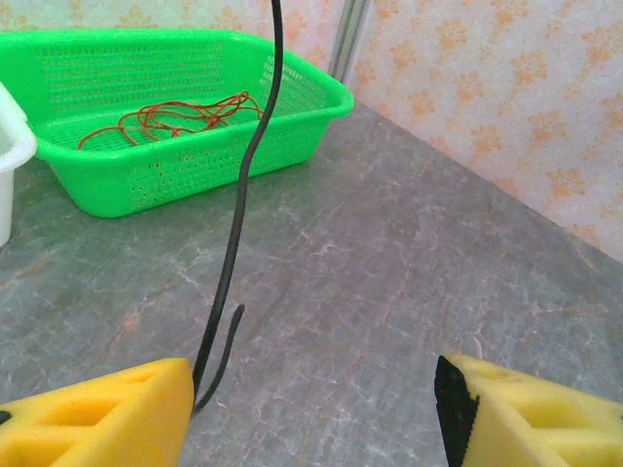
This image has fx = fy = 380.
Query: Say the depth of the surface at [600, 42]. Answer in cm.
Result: about 51.5 cm
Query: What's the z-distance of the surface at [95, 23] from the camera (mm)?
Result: about 469 mm
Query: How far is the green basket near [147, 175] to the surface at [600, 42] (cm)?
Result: about 60.4 cm
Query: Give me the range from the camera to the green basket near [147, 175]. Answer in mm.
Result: about 348 mm
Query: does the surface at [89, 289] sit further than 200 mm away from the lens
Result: yep
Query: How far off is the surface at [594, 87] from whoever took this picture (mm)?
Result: about 535 mm
